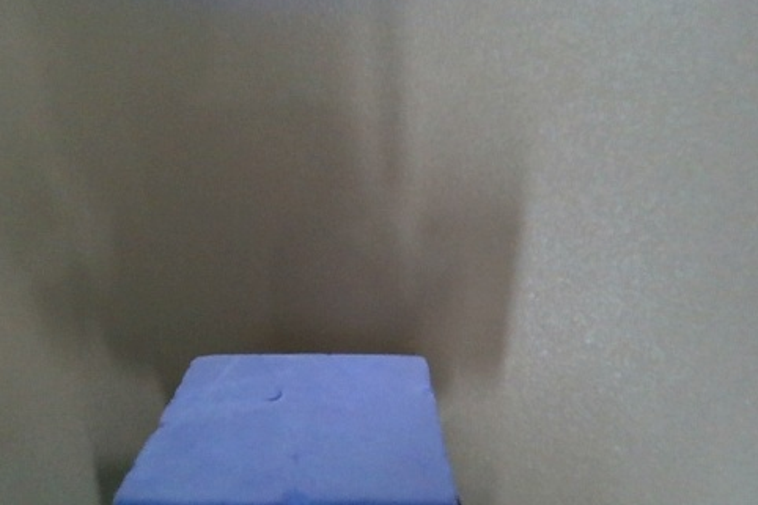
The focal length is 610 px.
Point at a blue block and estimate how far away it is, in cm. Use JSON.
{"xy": [288, 502], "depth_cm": 10.4}
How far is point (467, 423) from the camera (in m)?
0.166
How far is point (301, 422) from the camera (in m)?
0.125
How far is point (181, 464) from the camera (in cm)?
11.3
